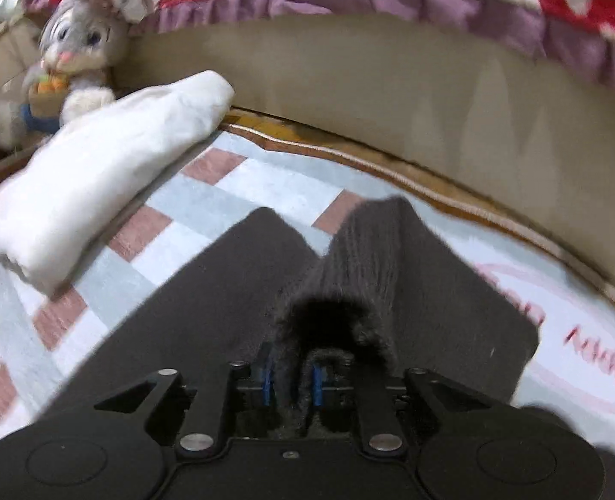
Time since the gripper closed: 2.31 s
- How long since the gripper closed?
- 2.31 s
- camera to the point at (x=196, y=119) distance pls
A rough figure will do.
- 410 millimeters
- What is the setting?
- a bed or padded mat
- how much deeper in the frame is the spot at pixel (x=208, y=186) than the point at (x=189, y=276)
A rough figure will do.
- 192 millimeters
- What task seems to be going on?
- folding a cloth
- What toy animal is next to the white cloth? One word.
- rabbit
